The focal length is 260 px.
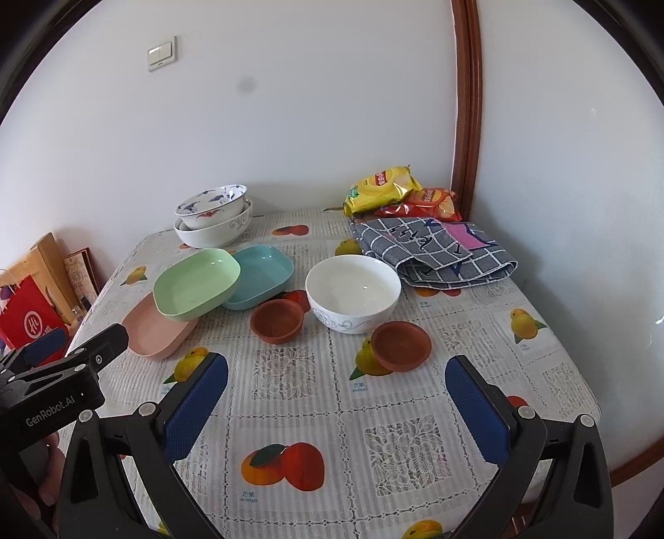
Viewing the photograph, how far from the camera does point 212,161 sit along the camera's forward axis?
556 mm

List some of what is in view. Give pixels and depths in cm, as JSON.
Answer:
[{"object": "teal plate", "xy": [261, 274], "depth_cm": 43.6}, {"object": "green plate", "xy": [197, 282], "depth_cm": 37.7}, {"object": "white bowl", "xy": [352, 292], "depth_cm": 37.3}, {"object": "pink plate", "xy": [155, 332], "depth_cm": 32.9}, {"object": "checked cloth", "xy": [431, 251], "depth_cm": 43.6}]

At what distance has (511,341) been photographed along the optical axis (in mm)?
302

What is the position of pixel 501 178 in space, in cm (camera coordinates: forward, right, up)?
(51.8, 42.1, 26.9)

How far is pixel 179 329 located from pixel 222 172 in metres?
0.445

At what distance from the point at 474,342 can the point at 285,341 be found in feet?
0.825

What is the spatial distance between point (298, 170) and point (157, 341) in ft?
1.698

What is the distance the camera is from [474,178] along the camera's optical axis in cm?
62.6

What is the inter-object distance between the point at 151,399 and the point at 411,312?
384 mm

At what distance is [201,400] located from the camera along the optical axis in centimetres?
7.9

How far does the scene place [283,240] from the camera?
53.1cm

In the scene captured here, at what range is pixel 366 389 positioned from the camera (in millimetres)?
268

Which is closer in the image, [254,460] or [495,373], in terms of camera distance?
[254,460]

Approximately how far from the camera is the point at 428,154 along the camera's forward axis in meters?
0.629

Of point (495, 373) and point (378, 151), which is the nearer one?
point (495, 373)

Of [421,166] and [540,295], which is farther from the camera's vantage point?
[421,166]

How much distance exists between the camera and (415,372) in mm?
283

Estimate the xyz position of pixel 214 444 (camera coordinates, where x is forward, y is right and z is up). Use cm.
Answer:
(21.1, -13.2, -17.3)
